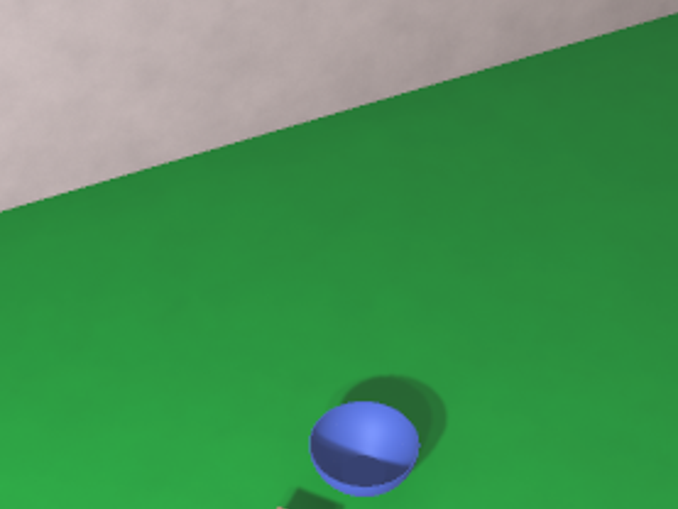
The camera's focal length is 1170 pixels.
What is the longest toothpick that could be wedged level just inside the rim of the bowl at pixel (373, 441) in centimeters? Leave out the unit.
10
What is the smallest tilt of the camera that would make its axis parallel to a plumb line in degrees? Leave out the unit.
48
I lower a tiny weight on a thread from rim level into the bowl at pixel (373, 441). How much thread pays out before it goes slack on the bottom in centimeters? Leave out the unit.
4
